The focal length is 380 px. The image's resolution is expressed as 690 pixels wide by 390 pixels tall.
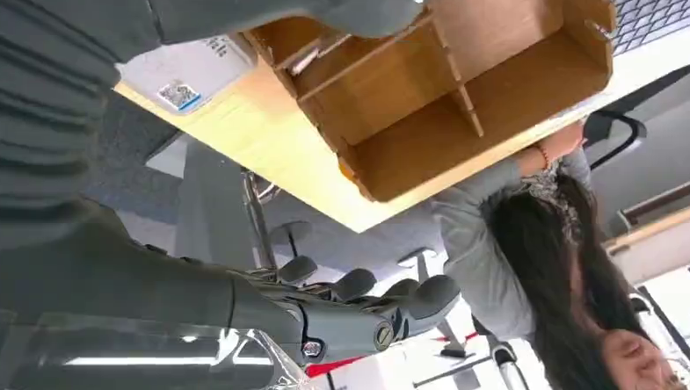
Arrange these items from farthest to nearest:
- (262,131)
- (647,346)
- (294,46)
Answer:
(647,346), (262,131), (294,46)

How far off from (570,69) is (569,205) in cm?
64.1

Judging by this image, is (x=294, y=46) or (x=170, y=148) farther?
(x=170, y=148)

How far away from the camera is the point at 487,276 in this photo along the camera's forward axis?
729 mm

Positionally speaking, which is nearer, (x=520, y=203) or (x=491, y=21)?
(x=491, y=21)

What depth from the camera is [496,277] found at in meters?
0.727

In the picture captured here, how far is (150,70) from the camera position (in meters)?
0.259

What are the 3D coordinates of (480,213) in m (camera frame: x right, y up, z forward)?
(0.278, -0.039, 0.781)

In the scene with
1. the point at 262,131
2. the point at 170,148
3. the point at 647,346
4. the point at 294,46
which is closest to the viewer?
the point at 294,46

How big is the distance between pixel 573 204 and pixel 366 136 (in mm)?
693

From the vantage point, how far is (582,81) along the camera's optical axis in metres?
0.270

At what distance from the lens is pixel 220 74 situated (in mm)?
283

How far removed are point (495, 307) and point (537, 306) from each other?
0.083m

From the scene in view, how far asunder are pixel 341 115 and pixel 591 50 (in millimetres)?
187

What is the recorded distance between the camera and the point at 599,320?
0.746 m

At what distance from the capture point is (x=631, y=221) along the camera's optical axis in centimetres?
215.4

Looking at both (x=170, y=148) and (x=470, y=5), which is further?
(x=170, y=148)

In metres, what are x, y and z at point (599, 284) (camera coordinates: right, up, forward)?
(0.513, -0.180, 0.756)

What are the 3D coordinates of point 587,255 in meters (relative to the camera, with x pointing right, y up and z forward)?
(0.500, -0.124, 0.776)

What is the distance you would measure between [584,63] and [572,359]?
2.102 feet

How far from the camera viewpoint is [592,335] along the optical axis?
708mm

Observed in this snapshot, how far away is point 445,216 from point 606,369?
1.289 ft

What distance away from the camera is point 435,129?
30.3cm
